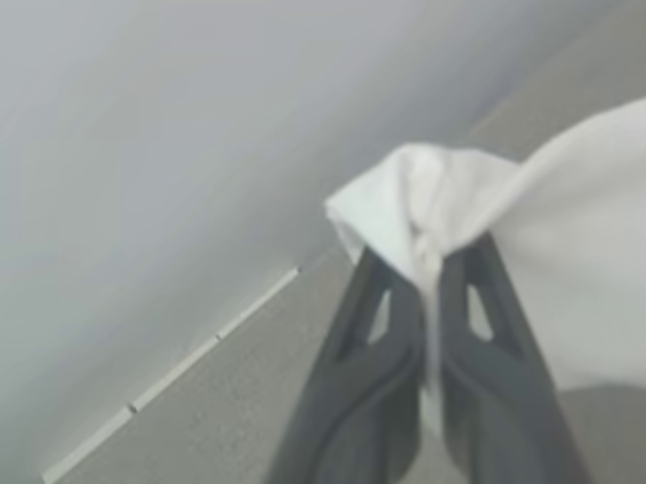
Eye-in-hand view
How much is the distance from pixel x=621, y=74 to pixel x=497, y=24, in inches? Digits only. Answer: 6.8
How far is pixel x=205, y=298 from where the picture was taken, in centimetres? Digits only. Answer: 55.7
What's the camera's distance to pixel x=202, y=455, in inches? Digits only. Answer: 16.5
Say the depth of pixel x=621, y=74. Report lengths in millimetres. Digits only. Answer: 460
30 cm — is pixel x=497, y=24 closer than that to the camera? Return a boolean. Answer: false
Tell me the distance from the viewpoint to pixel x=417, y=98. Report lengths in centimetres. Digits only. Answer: 62.5
